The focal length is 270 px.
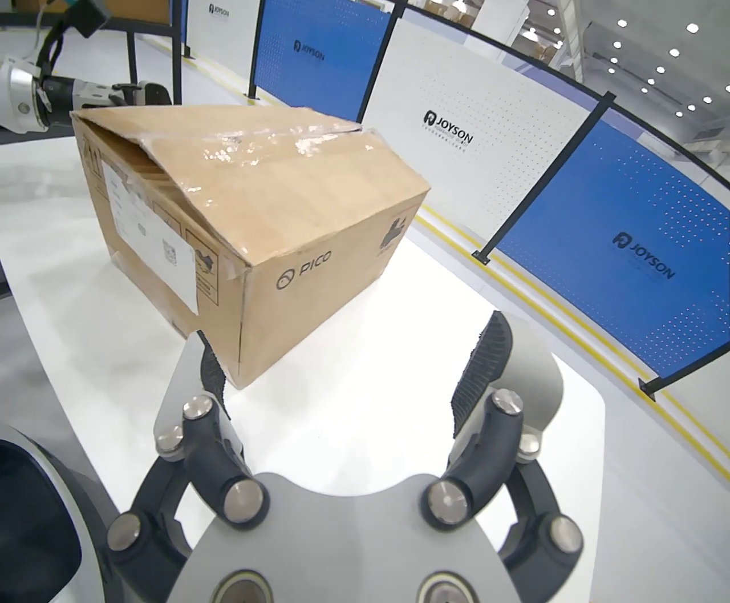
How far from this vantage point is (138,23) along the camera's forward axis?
581mm

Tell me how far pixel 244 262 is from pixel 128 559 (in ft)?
0.42

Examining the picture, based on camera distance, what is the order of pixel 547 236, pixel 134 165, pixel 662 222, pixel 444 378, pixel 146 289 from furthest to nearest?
1. pixel 547 236
2. pixel 662 222
3. pixel 444 378
4. pixel 146 289
5. pixel 134 165

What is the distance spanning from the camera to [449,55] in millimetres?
1763

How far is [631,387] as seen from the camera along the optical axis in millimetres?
1675

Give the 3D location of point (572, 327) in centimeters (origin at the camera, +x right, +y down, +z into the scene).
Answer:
(145.7, 19.3, 185.9)

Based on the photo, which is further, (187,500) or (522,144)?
(522,144)

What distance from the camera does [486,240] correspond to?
218.0 centimetres

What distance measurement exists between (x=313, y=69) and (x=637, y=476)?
356.3 centimetres

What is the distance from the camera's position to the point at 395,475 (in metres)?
0.27

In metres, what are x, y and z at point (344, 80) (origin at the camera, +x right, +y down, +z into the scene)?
(-0.142, -1.851, 2.248)

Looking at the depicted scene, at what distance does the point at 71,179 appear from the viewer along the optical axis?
377 mm

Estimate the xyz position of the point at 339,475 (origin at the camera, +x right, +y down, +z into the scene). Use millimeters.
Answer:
(-20, 162, 253)

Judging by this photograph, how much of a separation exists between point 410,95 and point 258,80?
1793 mm

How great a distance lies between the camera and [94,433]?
8.31 inches

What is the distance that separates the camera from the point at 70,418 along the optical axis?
21.0 centimetres

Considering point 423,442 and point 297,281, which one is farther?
point 423,442

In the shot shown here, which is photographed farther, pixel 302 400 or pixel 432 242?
pixel 432 242

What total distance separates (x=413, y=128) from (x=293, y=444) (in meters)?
2.43

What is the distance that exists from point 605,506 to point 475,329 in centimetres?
126.0

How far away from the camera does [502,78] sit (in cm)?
166.8

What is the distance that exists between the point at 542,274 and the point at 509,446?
91.38 inches

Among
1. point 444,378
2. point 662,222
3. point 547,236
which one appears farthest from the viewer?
point 547,236
